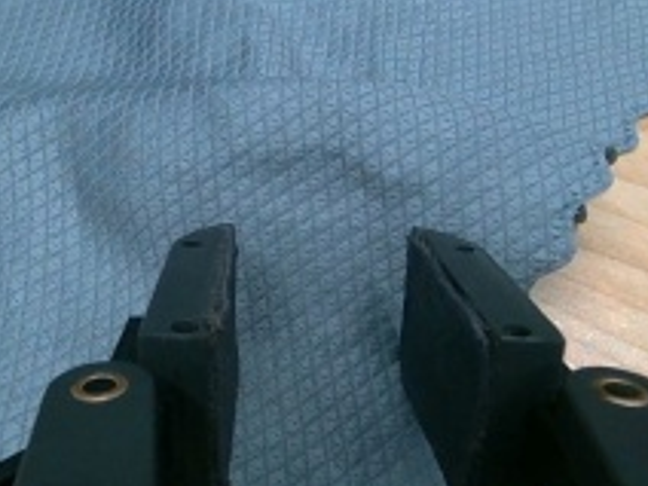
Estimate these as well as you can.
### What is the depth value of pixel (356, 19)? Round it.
around 16 centimeters

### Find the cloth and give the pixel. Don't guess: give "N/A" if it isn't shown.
(81, 93)

